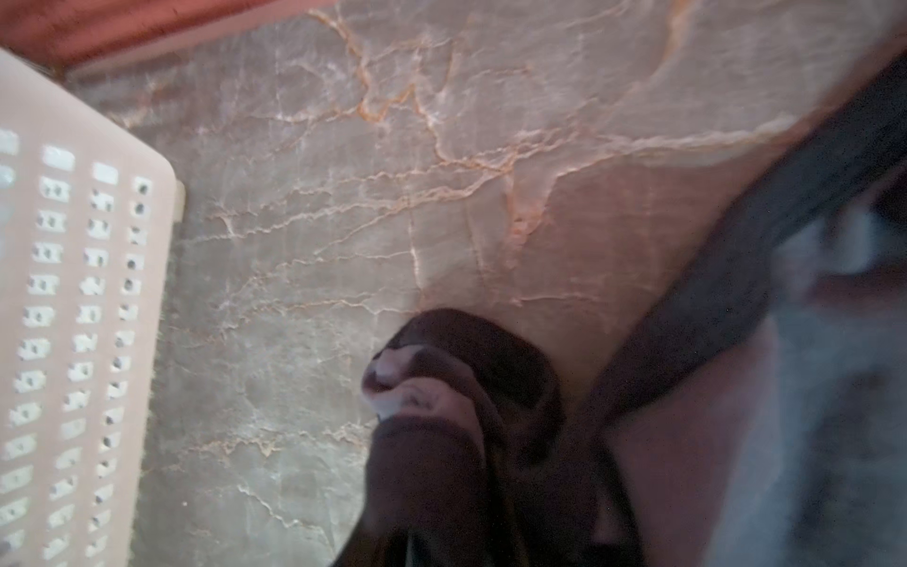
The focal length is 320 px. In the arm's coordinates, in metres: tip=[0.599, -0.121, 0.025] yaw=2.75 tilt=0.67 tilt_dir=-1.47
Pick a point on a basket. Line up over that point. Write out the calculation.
Basket: at (74, 294)
Spot straight below the gripper: (459, 449)
Gap right in the picture ≈ -0.140 m
Gap up in the picture ≈ 0.049 m
Picture right, in the arm's axes = (cos(yaw), sin(yaw)) = (cos(2.75), sin(2.75)) = (-0.924, 0.382)
Picture up, in the arm's axes = (-sin(yaw), cos(yaw)) = (-0.382, -0.924)
Move = gap right × picture right + gap up × picture up = -0.140 × (-0.924, 0.382) + 0.049 × (-0.382, -0.924) = (0.111, -0.099) m
New position = tip + move = (0.599, -0.121) + (0.111, -0.099) = (0.710, -0.220) m
Distance to move = √(0.111² + (-0.099)²) = 0.149 m
Lined up before the move (within 0.02 m)? 0.149 ≥ 0.02, so no
